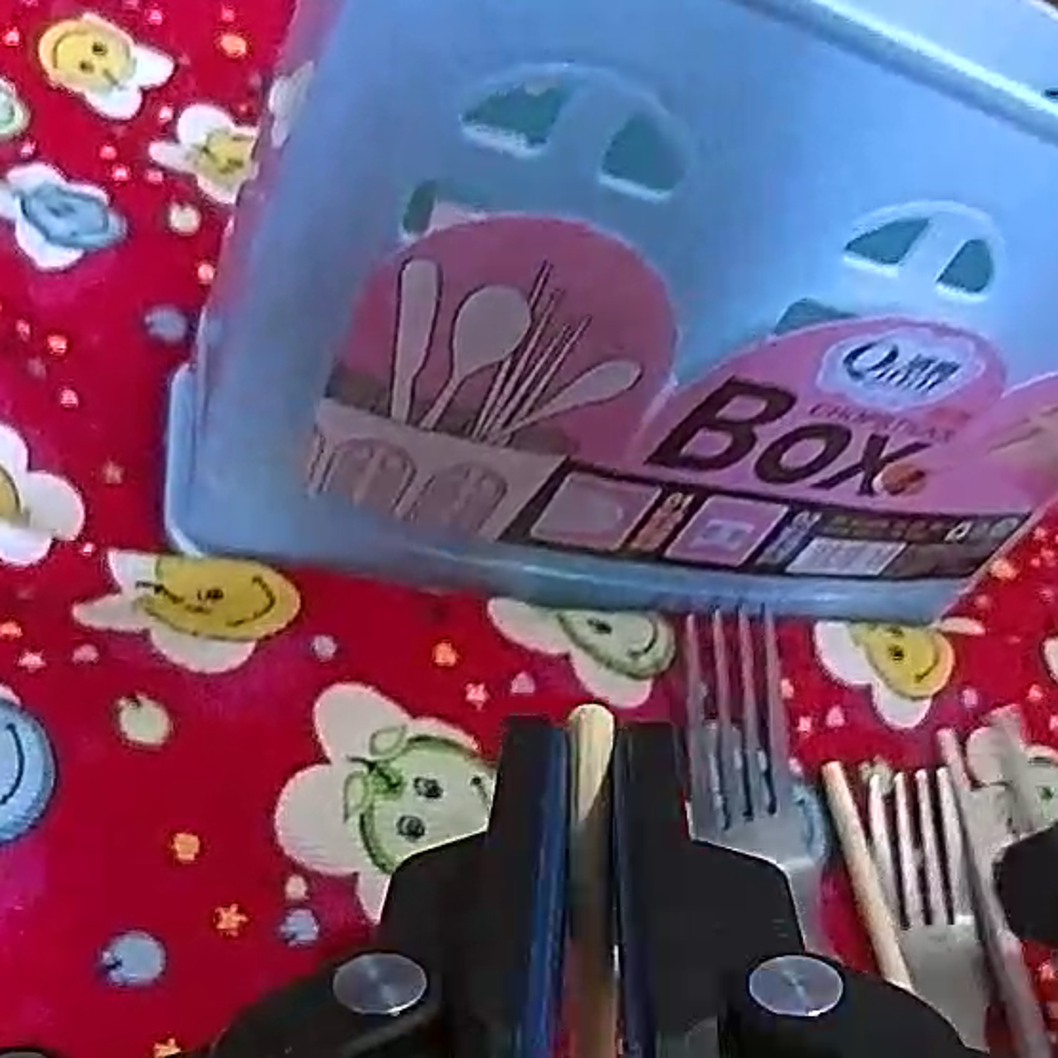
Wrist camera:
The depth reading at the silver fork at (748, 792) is 214 millimetres.
